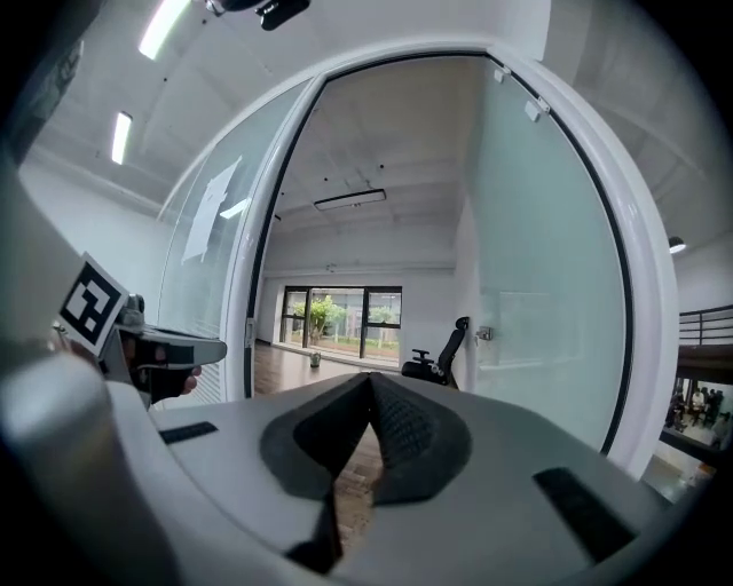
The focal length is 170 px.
When the point at (230, 207) and the point at (313, 184) are compared by distance to the camera, the closer is the point at (230, 207).
From where the picture was taken, the point at (380, 244) is about 12.5 ft away.
Of the pair the point at (304, 347) and the point at (391, 334), the one farther out is the point at (304, 347).
Seen from the camera, the point at (285, 191) lies at a depth of 10.1 ft.
The point at (357, 361) lies at roughly 12.8 ft from the camera.
In the real scene, the point at (230, 207) and the point at (391, 334) are separated by 12.4 ft, point to point.
